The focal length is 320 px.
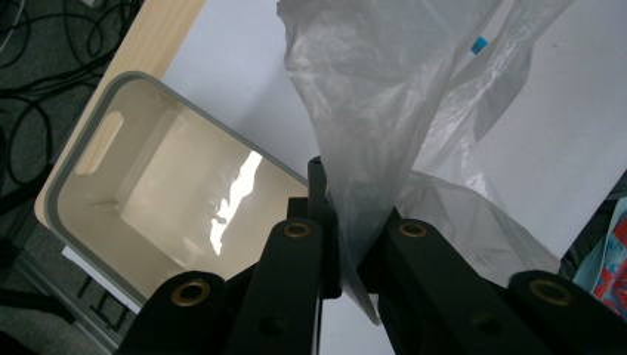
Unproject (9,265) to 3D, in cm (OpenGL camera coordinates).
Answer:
(-103.3, -29.8, -108.3)

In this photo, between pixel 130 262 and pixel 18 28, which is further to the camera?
pixel 18 28

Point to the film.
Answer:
(370, 133)

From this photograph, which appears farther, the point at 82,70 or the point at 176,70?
the point at 82,70

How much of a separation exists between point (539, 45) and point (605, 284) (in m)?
0.25

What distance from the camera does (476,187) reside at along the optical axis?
337mm

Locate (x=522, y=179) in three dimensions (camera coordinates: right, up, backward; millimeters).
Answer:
(218, -2, -333)

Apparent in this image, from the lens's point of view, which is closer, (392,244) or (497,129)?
(392,244)

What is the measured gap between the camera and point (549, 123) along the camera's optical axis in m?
0.33

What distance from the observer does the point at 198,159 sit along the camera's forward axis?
395 mm

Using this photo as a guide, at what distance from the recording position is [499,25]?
33.8 cm

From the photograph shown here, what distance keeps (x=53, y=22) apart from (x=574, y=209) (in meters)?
1.69

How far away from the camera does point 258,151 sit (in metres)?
0.30

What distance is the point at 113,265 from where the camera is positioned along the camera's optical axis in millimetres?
334

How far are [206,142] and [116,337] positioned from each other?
1.01 metres

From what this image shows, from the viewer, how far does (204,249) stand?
1.287ft

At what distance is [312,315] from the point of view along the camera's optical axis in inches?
2.08

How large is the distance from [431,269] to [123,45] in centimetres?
52.1
